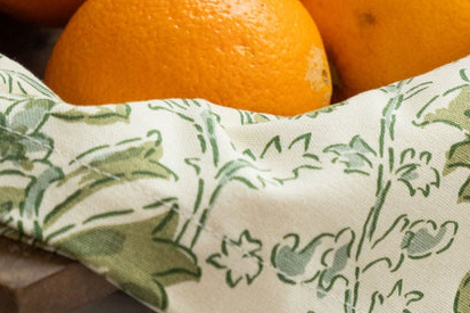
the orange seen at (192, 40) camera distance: 23.0in
